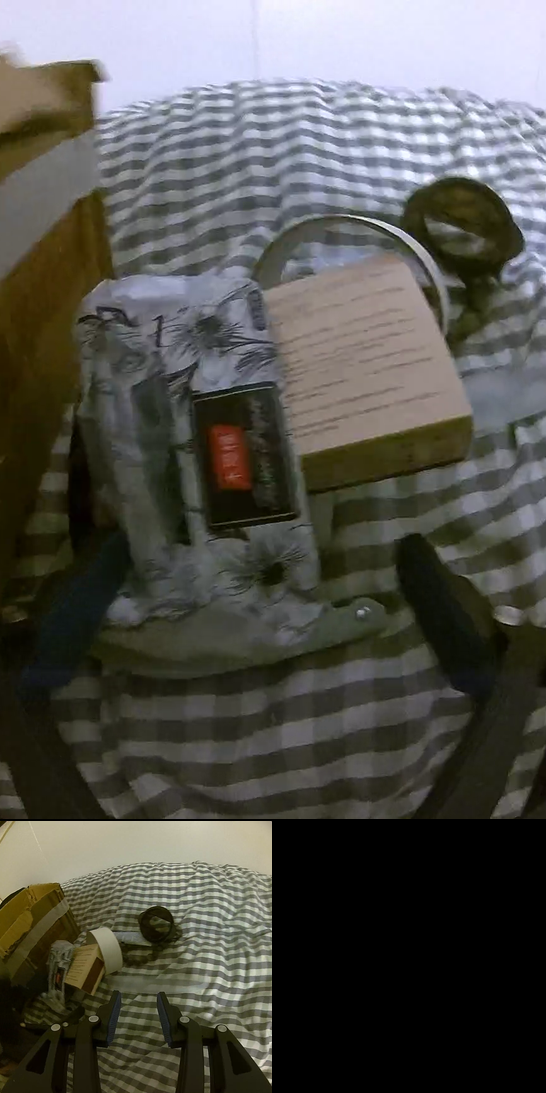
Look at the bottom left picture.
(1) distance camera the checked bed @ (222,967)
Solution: Estimated at 15.2 cm.
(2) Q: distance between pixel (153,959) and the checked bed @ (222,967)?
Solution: Looks like 11.3 cm.
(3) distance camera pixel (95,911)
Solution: Maybe 29.6 cm.
